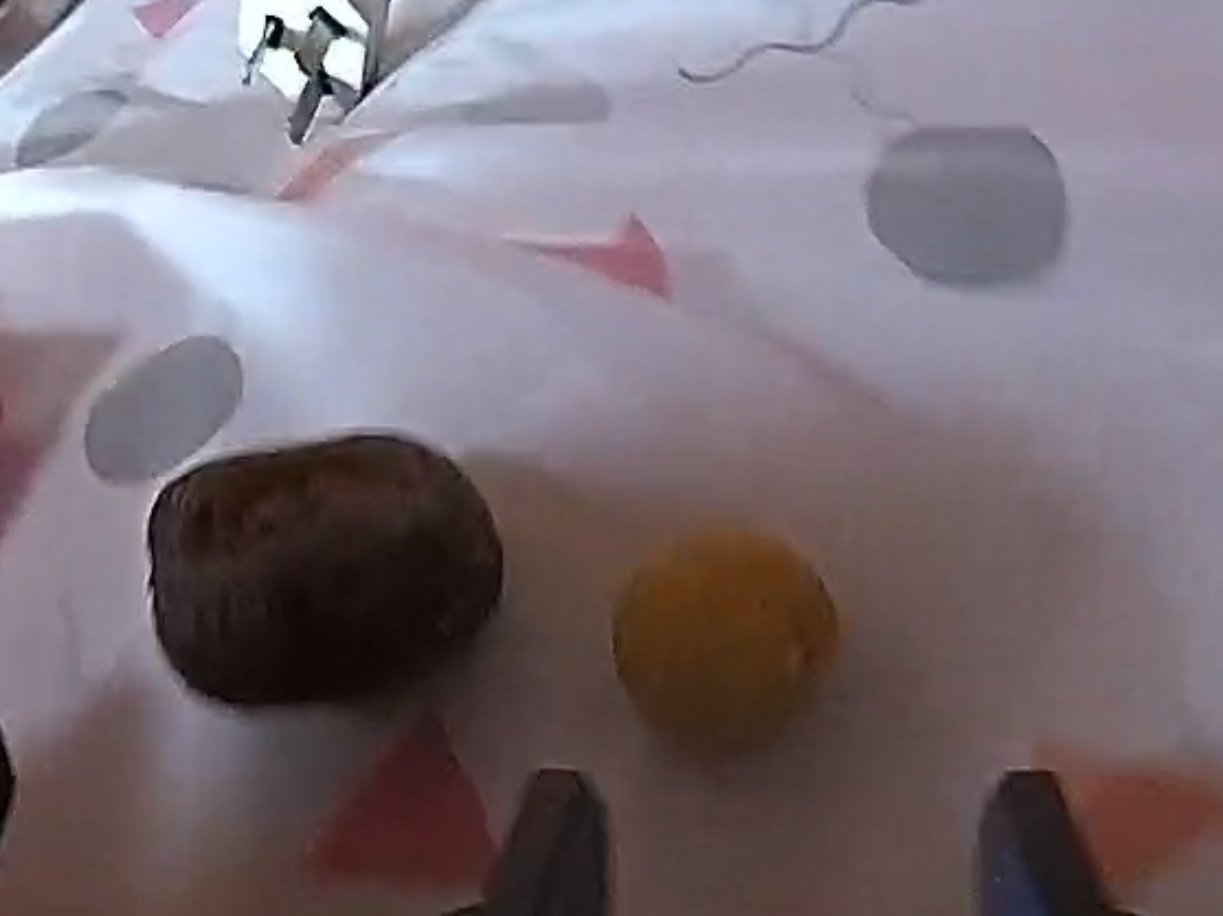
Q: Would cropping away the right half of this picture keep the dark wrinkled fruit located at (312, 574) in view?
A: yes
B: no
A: A
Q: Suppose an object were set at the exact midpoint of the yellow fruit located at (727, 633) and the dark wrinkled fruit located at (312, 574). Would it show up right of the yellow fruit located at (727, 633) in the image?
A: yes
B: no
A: B
